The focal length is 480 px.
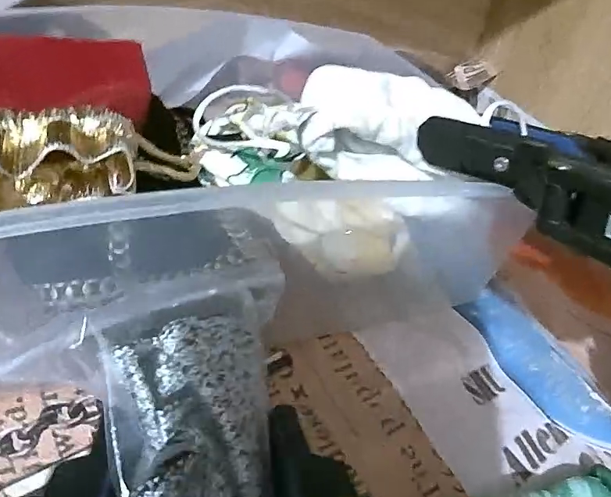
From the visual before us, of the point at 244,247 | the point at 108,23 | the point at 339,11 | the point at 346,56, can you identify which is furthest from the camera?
the point at 339,11

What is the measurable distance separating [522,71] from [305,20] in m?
0.23

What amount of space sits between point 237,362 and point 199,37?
20.0 cm

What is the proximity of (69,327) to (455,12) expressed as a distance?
471 millimetres

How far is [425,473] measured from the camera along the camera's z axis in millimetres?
147

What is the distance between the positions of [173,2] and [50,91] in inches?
8.71

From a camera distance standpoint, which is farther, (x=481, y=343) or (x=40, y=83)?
(x=481, y=343)

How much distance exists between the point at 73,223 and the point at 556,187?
114 mm

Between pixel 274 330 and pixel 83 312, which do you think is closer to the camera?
pixel 83 312

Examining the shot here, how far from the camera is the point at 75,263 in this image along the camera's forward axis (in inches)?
3.75

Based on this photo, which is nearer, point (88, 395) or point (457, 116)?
point (88, 395)

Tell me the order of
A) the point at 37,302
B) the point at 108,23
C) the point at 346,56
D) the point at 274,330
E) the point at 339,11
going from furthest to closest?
the point at 339,11, the point at 346,56, the point at 108,23, the point at 274,330, the point at 37,302

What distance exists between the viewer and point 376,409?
16.2cm

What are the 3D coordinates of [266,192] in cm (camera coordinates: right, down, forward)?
(-0.9, -1.3, 11.1)

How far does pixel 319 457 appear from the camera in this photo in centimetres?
9.3

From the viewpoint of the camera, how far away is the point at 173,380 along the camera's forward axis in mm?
95

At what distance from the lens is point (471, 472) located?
15.2 centimetres

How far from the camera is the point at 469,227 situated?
0.17 metres

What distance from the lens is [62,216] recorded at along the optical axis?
0.08 meters

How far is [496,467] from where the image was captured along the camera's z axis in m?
0.16

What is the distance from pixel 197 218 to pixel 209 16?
0.17 m

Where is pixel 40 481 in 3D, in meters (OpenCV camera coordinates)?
(-0.073, 0.066, 0.109)

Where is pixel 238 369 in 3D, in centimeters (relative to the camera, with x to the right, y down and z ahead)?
(-1.4, 2.6, 10.2)
